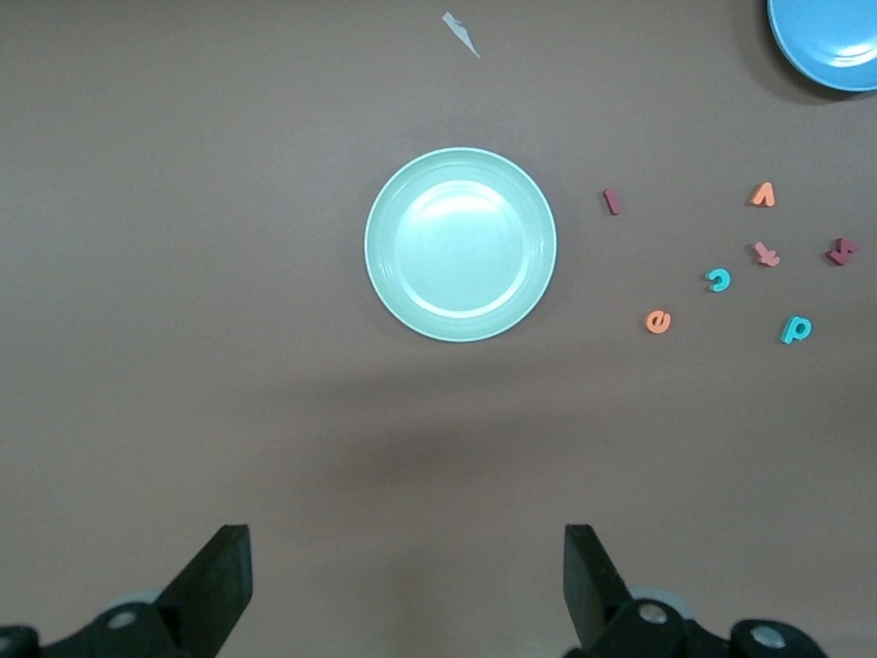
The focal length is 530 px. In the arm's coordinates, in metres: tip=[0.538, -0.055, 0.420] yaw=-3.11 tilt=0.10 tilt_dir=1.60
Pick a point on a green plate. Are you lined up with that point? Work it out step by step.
Green plate: at (462, 243)
Where the gripper would land: (433, 322)
Error right in the picture ≈ 0.033 m
Error up in the picture ≈ 0.082 m
Picture right, in the arm's axes = (cos(yaw), sin(yaw)) = (cos(-3.11), sin(-3.11)) = (-1.000, -0.032)
Picture up, in the arm's axes = (-sin(yaw), cos(yaw)) = (0.032, -1.000)
Move = error right × picture right + error up × picture up = 0.033 × (-1.000, -0.032) + 0.082 × (0.032, -1.000) = (-0.030, -0.083) m
Goal = tip + move = (0.538, -0.055) + (-0.030, -0.083) = (0.508, -0.138) m
Length of the move = √((-0.030)² + (-0.083)²) = 0.088 m
Lined up (within 0.02 m)? 0.088 ≥ 0.02, so no
